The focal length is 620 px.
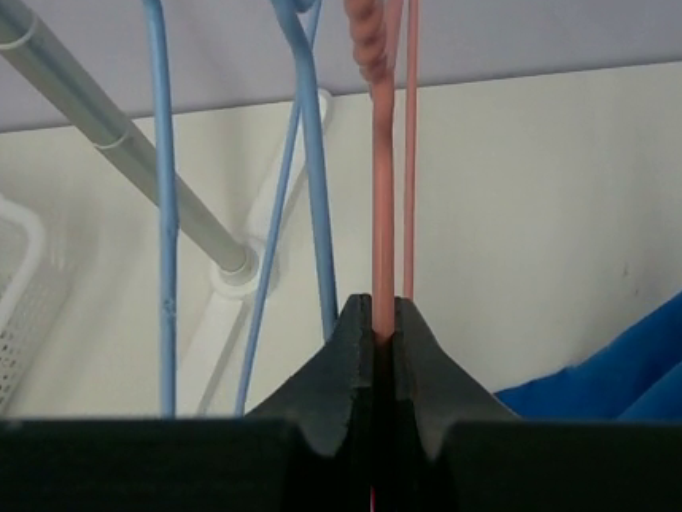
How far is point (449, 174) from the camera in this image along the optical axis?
566 mm

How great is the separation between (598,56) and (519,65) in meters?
0.074

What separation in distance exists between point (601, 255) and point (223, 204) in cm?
34.7

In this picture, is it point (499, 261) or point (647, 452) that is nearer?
point (647, 452)

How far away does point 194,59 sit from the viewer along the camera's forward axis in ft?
1.856

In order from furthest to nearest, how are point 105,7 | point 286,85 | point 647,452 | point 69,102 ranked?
point 286,85
point 105,7
point 69,102
point 647,452

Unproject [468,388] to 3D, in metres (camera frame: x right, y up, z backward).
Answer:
(0.018, -0.019, -0.089)

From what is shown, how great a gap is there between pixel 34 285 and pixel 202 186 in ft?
0.569

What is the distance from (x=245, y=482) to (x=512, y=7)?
0.536 meters

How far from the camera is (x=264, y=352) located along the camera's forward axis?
0.543m

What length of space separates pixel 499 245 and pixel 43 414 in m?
0.422

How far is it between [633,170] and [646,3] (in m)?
0.142

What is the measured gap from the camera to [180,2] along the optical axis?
49.7cm

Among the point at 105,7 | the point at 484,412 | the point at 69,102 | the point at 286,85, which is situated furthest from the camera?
the point at 286,85

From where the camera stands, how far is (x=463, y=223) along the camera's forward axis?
1.799 ft

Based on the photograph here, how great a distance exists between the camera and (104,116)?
0.313m

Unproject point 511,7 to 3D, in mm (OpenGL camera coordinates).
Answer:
(141, 207, -500)

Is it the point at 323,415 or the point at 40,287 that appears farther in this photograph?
the point at 40,287

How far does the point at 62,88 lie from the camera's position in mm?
282

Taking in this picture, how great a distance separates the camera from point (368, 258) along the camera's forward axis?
553 mm

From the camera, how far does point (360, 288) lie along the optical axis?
545 millimetres

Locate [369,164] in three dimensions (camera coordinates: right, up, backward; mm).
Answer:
(28, 86, -584)

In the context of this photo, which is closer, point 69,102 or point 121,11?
point 69,102
